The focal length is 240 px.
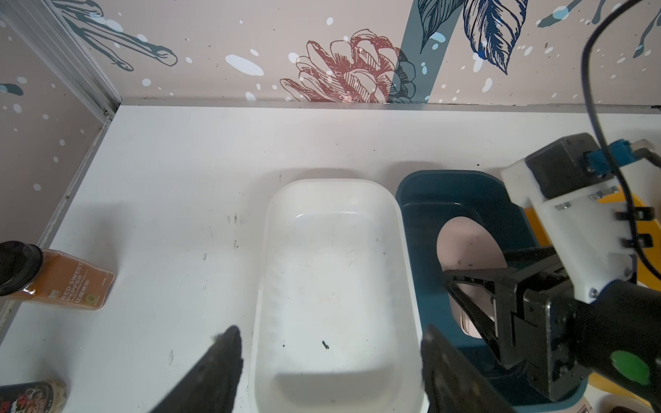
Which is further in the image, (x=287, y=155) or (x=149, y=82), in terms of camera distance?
(x=149, y=82)

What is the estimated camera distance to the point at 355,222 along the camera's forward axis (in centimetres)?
35.8

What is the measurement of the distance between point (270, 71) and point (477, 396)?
0.499 m

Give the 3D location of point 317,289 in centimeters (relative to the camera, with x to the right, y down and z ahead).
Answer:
(-1.7, 9.9, 31.7)

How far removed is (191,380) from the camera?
70 millimetres

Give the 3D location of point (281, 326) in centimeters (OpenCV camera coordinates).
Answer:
(-5.9, 13.3, 29.7)

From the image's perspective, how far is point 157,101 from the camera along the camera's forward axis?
18.37 inches

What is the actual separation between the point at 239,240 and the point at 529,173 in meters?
0.322

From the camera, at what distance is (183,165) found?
39.0 cm

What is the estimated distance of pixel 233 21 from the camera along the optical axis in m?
0.378

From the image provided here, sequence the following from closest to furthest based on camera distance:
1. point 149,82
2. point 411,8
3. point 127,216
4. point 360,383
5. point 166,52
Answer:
point 360,383 → point 127,216 → point 411,8 → point 166,52 → point 149,82

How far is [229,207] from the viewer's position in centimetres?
36.4

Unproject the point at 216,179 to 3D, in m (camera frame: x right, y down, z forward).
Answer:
(-0.178, -0.040, 0.382)

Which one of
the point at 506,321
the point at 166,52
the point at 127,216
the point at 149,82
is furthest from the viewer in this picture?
the point at 149,82

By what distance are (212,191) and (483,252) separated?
360 millimetres

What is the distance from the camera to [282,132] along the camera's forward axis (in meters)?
0.433

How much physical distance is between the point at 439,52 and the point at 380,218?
32.3 cm

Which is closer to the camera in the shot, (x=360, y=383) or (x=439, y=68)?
(x=360, y=383)

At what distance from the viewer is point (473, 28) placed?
0.409 m

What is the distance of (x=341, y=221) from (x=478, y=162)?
273 millimetres

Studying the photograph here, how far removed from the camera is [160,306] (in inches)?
11.80

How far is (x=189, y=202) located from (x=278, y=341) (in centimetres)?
22.5
